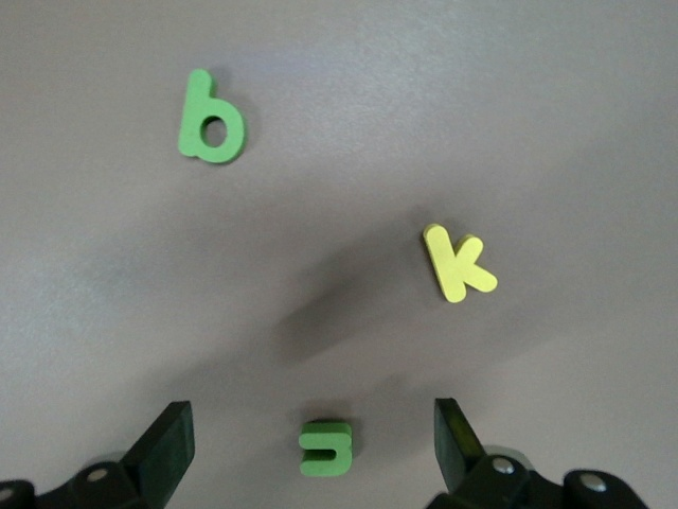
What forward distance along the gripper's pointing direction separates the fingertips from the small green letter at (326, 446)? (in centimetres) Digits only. 1.7
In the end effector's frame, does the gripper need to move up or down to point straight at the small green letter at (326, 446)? down
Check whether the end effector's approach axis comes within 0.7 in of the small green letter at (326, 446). no
